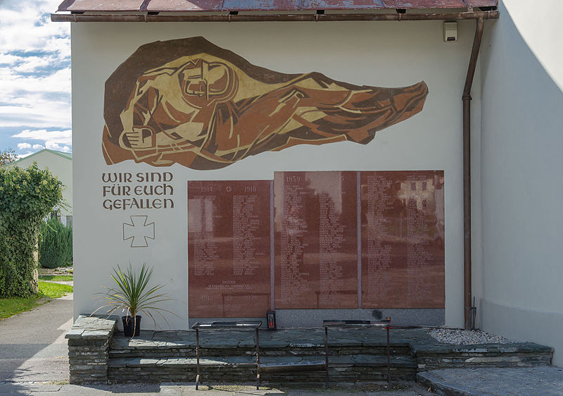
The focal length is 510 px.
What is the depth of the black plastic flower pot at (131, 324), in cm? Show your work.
Endpoints: (130, 315), (130, 337)
Real span ≈ 26.9 cm
Span in pixels = 337 − 315 = 22 px
Distance = focal length × real span ÷ span in pixels = 510 × 26.9 ÷ 22 = 623.6 cm
